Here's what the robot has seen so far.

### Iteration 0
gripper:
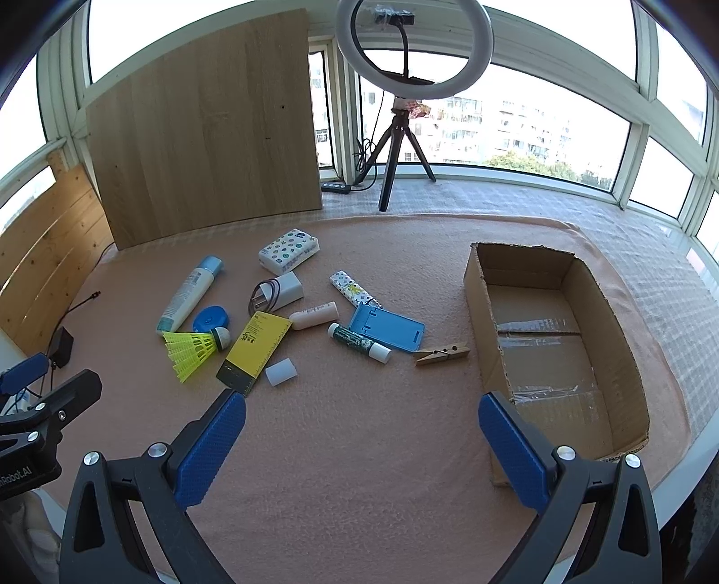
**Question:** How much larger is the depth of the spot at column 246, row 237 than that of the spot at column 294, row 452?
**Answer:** Around 23.1 cm.

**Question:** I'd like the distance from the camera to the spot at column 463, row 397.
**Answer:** Around 24.7 cm.

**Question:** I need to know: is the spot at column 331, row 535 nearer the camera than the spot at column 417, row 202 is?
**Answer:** Yes.

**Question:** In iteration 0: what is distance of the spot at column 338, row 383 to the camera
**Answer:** Around 26.6 cm.


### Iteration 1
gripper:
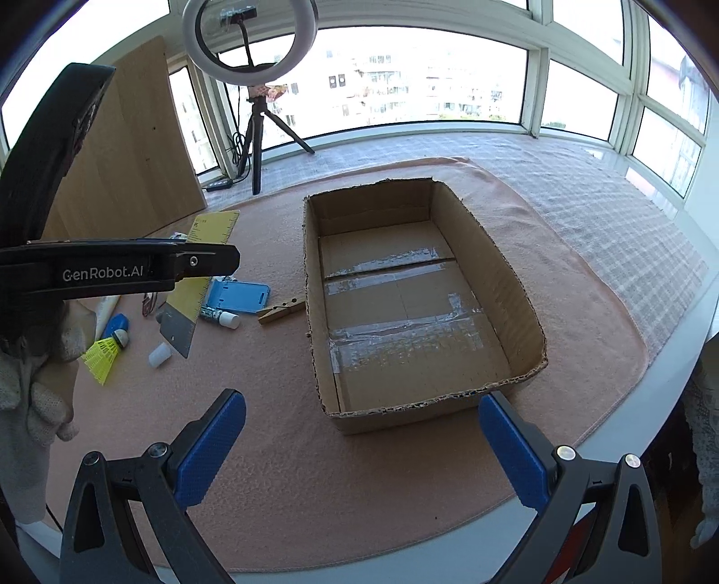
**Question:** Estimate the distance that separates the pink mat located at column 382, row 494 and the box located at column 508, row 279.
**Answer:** Around 20.5 cm.

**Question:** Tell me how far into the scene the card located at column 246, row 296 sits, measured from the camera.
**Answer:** Around 29.6 cm.

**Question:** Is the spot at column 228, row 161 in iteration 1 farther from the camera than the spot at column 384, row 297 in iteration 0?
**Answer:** Yes.

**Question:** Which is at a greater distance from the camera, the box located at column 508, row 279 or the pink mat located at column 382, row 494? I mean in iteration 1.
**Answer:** The box.


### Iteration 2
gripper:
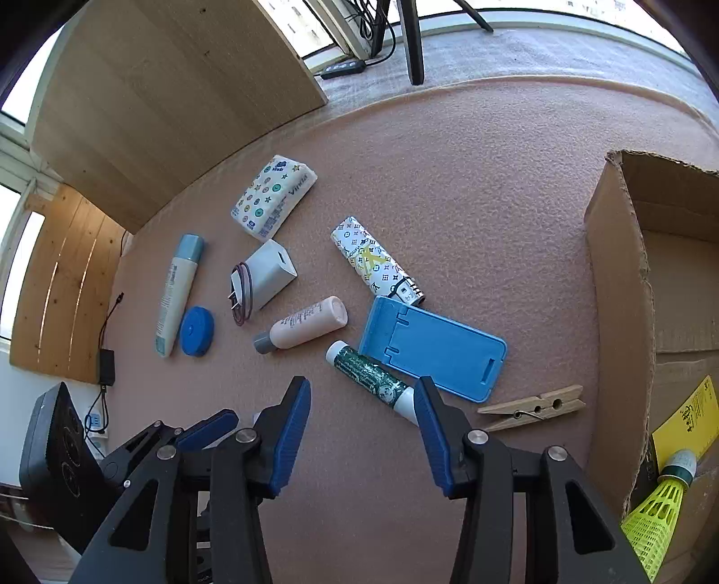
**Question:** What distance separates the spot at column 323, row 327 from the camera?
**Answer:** Around 16.9 cm.

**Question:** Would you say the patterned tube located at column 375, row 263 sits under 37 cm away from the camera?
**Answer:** Yes.


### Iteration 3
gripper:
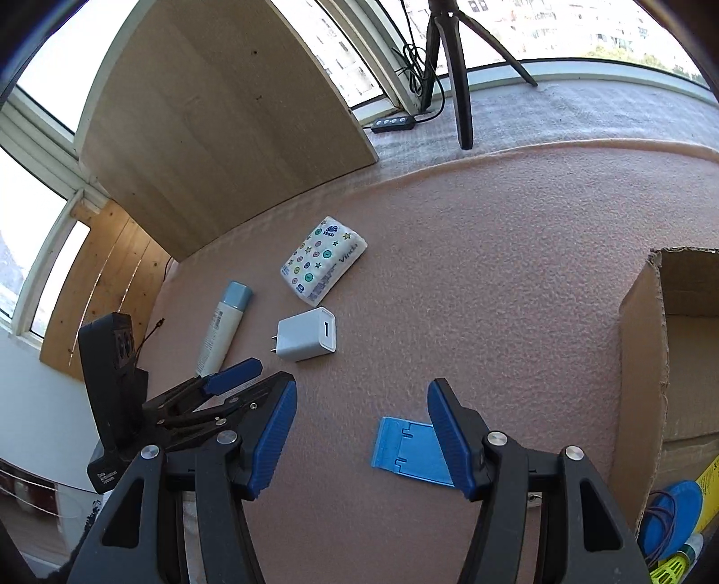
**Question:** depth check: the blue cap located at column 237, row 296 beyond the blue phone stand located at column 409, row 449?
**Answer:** Yes.

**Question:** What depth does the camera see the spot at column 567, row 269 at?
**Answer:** Around 14.8 cm.

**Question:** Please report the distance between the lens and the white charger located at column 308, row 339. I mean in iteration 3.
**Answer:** Around 21.0 cm.


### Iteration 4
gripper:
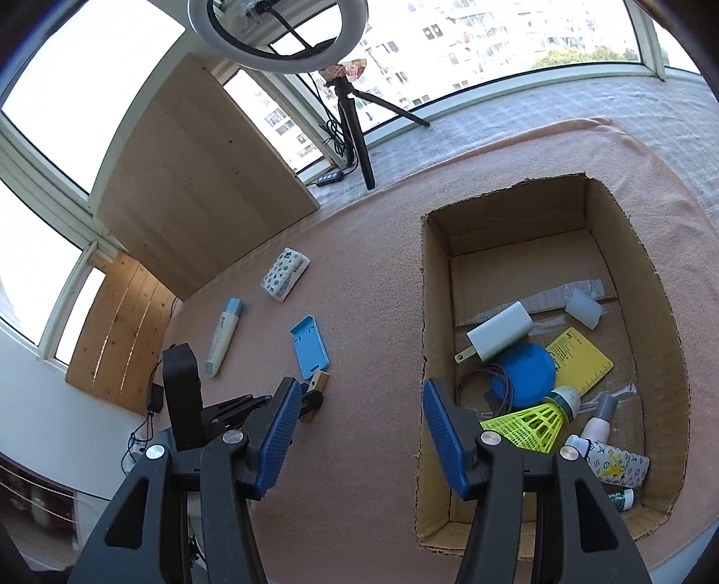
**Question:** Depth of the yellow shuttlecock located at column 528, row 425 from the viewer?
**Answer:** Around 13.0 cm.

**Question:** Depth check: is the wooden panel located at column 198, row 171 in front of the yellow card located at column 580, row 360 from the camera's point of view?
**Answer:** No.

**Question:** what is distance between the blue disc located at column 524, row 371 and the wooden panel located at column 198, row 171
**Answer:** Around 58.8 cm.

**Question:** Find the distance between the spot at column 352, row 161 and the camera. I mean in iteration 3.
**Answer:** Around 31.1 cm.

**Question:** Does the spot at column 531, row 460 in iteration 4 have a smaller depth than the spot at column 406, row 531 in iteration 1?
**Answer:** Yes.

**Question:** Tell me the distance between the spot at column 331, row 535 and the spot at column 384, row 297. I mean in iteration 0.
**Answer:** Around 26.6 cm.

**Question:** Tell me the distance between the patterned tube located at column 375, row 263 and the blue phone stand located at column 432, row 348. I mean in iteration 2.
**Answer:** Around 6.2 cm.

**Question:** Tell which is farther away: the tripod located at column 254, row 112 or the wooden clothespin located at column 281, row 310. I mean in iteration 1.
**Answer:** The tripod.

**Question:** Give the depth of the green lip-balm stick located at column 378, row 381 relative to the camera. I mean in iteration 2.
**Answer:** Around 14.6 cm.

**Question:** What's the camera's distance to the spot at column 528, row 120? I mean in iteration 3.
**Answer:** Around 21.6 cm.

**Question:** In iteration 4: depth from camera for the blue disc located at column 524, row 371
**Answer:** Around 16.8 cm.

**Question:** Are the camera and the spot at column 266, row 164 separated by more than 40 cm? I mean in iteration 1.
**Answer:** Yes.

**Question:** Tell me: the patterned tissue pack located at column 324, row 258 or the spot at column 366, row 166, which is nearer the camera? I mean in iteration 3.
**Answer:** The patterned tissue pack located at column 324, row 258.

